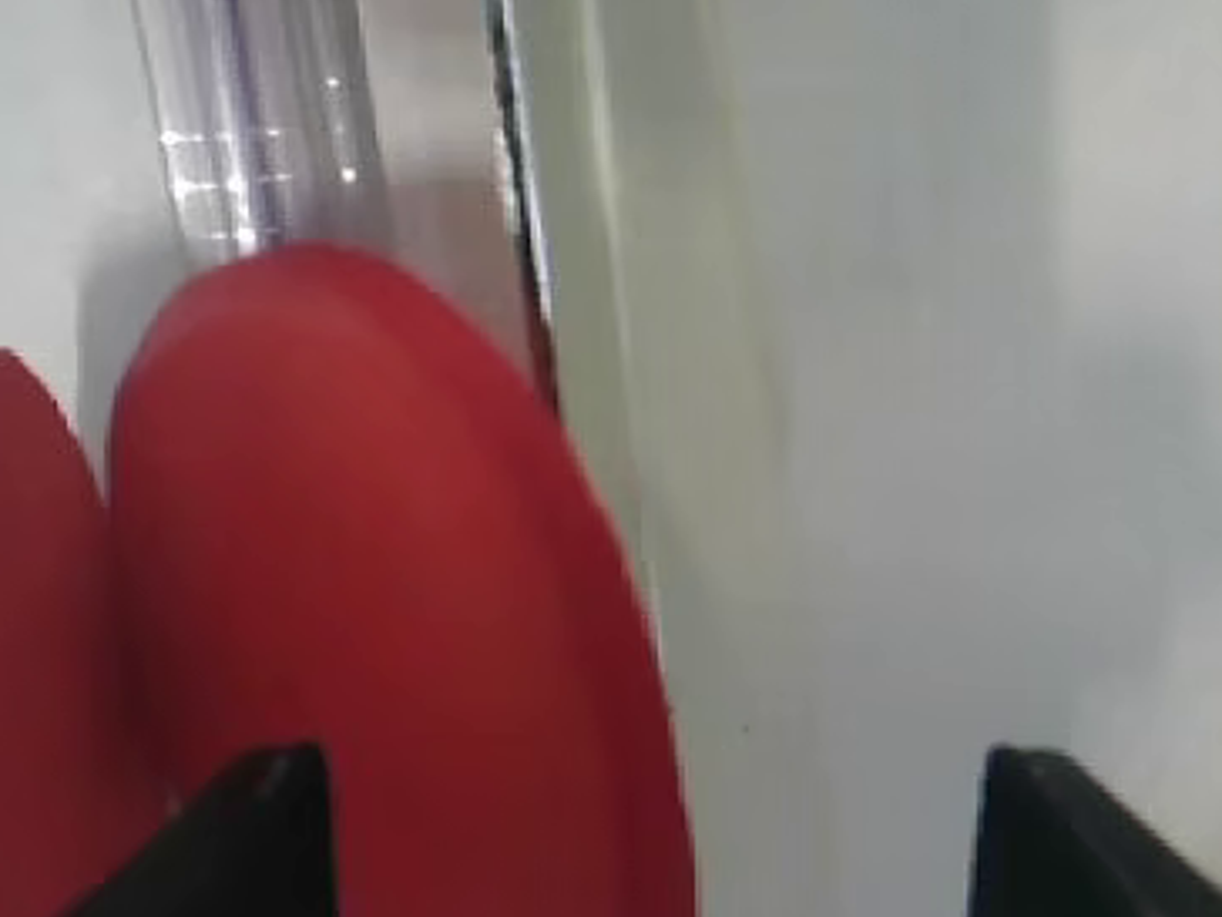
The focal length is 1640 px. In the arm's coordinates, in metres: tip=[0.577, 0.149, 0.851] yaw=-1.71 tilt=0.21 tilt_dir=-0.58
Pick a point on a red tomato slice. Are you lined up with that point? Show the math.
Red tomato slice: at (367, 555)
Where the gripper would land: (658, 813)
Offset right in the picture ≈ -0.021 m
Offset up in the picture ≈ 0.018 m
Picture right, in the arm's axes = (cos(yaw), sin(yaw)) = (cos(-1.71), sin(-1.71)) = (-0.139, -0.990)
Picture up, in the arm's axes = (-sin(yaw), cos(yaw)) = (0.990, -0.139)
Move = offset right × picture right + offset up × picture up = -0.021 × (-0.139, -0.990) + 0.018 × (0.990, -0.139) = (0.021, 0.018) m
Target = tip + move = (0.577, 0.149) + (0.021, 0.018) = (0.598, 0.167) m
Length of the move = √(0.021² + 0.018²) = 0.028 m
Lined up (within 0.02 m)? 0.028 ≥ 0.02, so no
